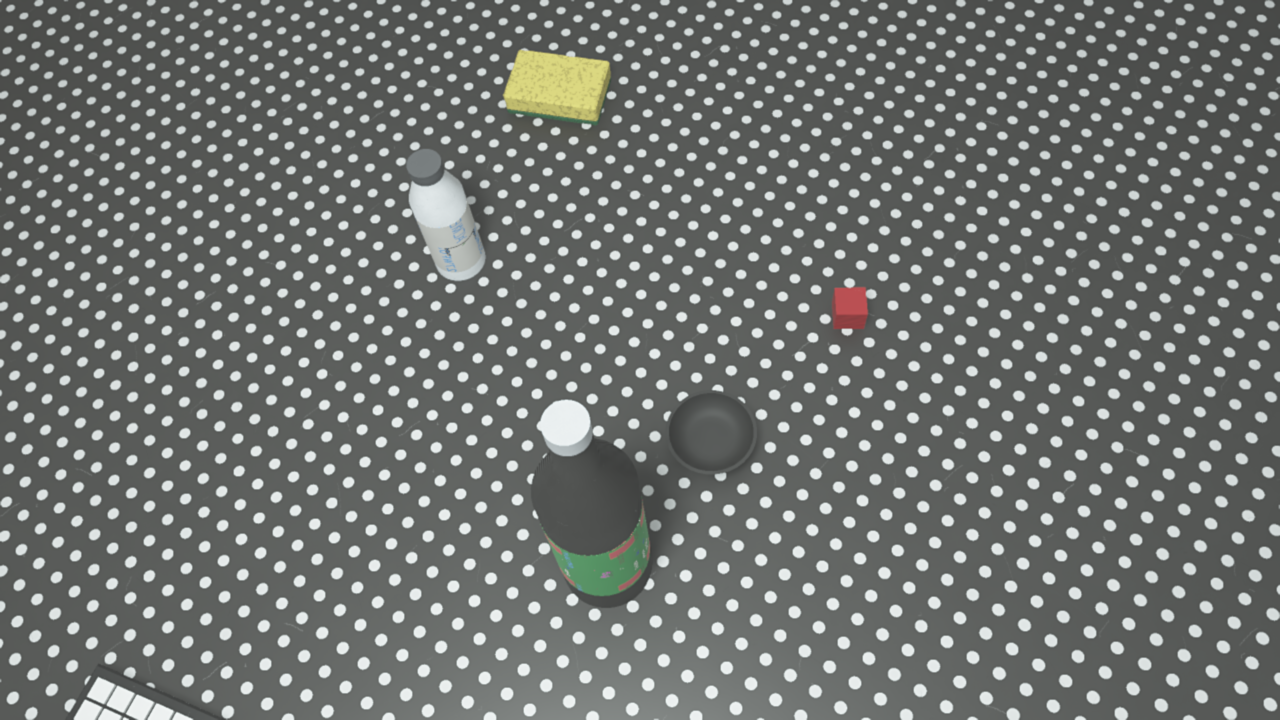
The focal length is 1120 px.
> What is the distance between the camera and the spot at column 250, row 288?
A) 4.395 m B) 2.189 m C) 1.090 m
C)
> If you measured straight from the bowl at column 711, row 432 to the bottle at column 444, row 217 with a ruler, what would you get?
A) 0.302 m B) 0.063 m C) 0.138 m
A)
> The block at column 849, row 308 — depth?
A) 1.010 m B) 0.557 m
A)
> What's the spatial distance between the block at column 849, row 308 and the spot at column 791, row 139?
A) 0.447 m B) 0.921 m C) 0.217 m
C)
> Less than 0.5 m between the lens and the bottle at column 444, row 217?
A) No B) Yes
A)
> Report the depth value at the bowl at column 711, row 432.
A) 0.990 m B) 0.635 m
A)
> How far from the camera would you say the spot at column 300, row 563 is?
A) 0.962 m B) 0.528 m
A)
